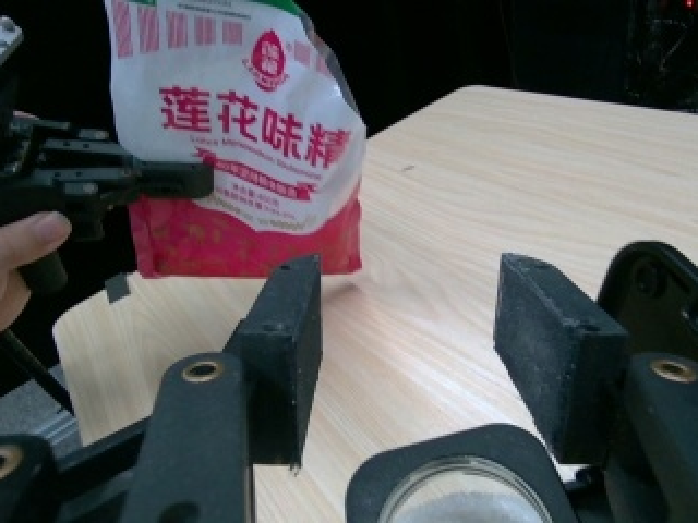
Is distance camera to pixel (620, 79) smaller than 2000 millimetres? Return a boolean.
true
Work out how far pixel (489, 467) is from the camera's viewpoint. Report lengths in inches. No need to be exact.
6 inches
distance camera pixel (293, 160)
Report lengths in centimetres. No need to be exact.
28 centimetres
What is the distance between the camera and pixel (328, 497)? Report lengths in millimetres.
253 millimetres
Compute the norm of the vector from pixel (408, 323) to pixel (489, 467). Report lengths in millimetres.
177 millimetres
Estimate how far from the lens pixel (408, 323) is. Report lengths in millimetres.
337 millimetres
